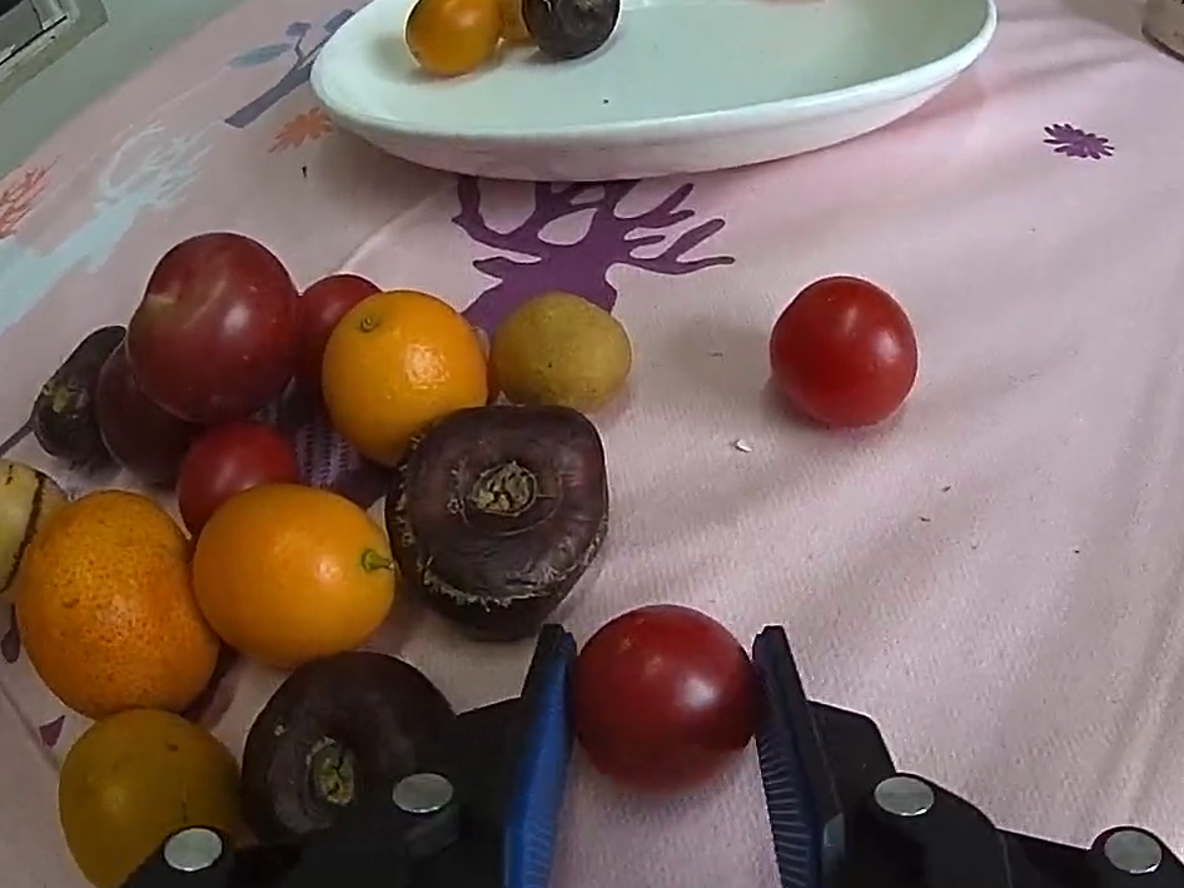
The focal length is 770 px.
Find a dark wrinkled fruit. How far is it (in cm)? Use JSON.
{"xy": [497, 502], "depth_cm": 13.6}
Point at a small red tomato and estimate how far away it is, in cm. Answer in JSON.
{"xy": [845, 351], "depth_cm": 14.5}
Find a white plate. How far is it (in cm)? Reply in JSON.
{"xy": [712, 73], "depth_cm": 25.1}
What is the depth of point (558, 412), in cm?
14.5
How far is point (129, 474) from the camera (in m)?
0.175
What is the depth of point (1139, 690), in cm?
11.6
